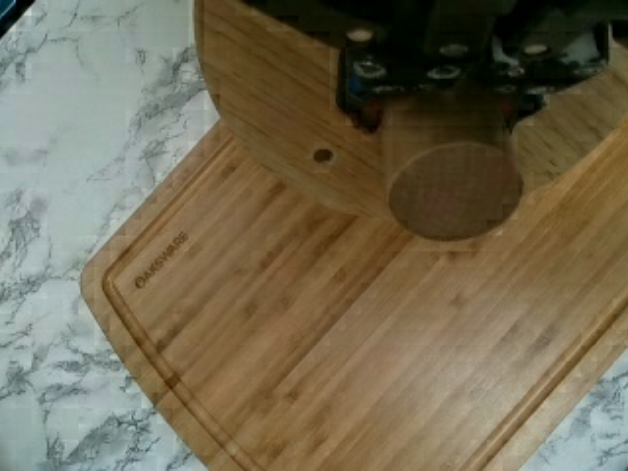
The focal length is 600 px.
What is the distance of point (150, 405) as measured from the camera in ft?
1.374

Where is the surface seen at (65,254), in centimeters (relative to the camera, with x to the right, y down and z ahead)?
(-18.5, 1.4, 45.4)

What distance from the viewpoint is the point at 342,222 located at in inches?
15.64

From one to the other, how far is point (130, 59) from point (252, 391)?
26.9 cm

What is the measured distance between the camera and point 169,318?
1.343ft

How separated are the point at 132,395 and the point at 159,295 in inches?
2.89

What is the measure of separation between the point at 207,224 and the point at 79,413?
6.30 inches

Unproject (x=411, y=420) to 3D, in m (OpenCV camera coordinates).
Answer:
(0.059, 0.112, 0.367)

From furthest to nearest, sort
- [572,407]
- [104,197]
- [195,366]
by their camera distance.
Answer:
1. [104,197]
2. [195,366]
3. [572,407]

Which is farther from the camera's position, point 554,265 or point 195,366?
point 195,366

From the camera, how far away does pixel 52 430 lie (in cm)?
42.8

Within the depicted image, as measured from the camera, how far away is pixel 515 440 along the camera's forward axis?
1.169 feet

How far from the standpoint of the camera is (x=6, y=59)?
49.1 cm

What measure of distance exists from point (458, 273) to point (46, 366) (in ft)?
0.976

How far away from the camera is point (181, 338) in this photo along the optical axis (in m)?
0.405

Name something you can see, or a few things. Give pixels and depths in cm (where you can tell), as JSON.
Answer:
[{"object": "lid", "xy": [283, 97]}, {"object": "bare board", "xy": [362, 334], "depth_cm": 38.2}]

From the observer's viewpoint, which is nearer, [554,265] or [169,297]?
[554,265]

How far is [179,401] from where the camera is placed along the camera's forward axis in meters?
0.399
